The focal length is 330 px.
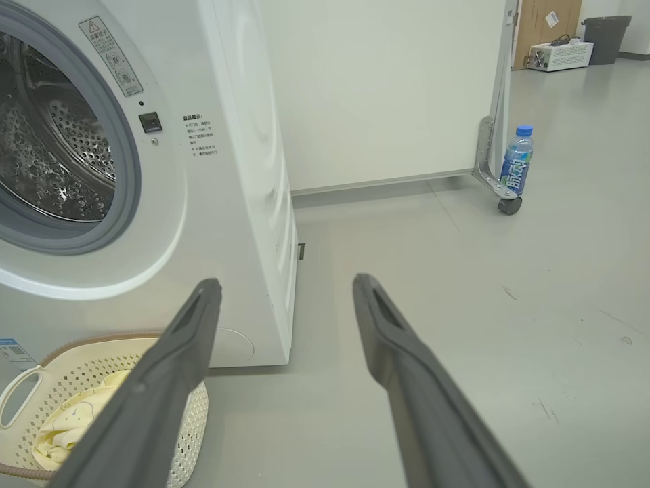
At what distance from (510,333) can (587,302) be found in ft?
0.63

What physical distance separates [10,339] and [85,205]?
1.104 ft

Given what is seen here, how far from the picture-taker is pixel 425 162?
111.5cm

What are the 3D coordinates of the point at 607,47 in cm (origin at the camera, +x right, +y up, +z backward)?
(193.6, 134.8, -250.7)

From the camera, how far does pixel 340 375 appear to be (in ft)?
2.02

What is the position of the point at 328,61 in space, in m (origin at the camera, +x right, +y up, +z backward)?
(0.006, 0.491, -0.941)

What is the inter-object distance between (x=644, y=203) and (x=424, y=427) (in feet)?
4.26

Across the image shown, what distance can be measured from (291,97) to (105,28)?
2.247 feet

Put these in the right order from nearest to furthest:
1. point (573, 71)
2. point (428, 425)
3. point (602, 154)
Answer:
point (428, 425) < point (602, 154) < point (573, 71)

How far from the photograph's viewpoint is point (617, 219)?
3.154ft

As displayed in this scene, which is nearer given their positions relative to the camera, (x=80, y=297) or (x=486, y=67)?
(x=80, y=297)

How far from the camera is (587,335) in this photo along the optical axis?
2.138 ft

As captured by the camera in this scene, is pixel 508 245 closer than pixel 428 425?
No

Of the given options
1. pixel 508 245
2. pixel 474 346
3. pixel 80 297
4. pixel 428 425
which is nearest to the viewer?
pixel 428 425

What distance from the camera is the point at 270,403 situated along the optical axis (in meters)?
0.57

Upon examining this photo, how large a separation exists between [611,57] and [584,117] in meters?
1.40

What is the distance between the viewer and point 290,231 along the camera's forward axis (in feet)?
2.79

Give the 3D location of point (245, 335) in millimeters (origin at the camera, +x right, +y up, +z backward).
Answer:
(-139, -158, -557)

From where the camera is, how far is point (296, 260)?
0.91 meters

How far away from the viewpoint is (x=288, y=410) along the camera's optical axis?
562 millimetres

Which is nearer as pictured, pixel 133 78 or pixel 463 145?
pixel 133 78

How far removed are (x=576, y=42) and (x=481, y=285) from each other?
2504mm

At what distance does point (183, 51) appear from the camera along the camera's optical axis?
0.34m
